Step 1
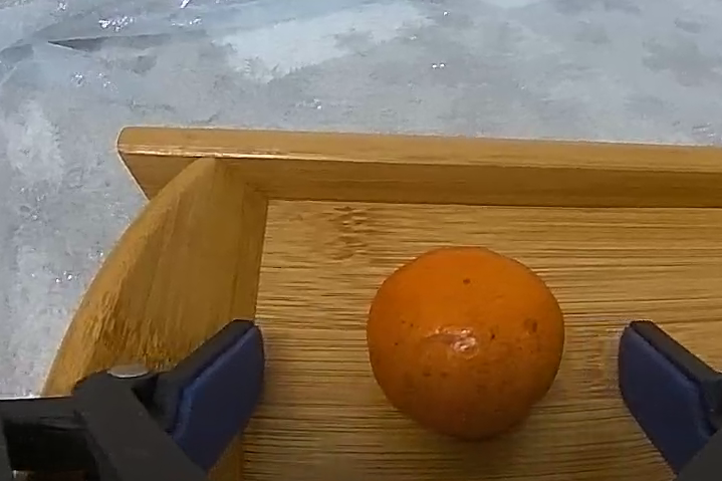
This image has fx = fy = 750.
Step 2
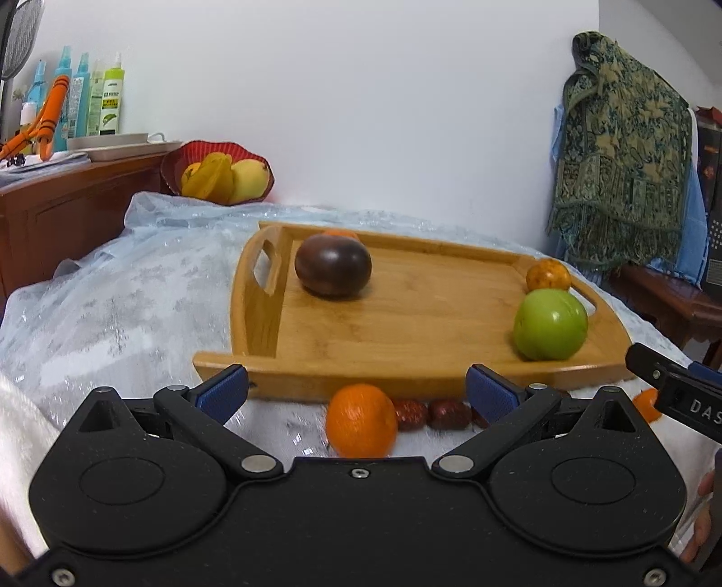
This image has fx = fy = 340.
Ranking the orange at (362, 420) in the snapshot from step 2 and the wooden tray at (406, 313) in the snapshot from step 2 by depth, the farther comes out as the wooden tray.
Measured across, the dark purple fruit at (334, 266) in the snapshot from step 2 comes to 0.06 m.
